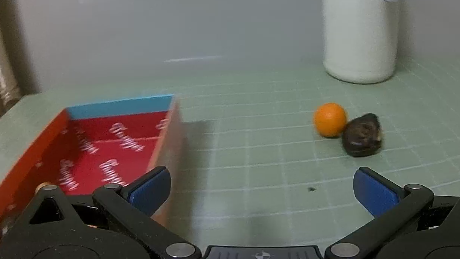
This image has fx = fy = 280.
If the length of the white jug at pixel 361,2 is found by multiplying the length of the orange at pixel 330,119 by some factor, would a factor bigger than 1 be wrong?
no

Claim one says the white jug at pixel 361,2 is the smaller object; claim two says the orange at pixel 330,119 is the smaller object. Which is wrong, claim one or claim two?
claim one

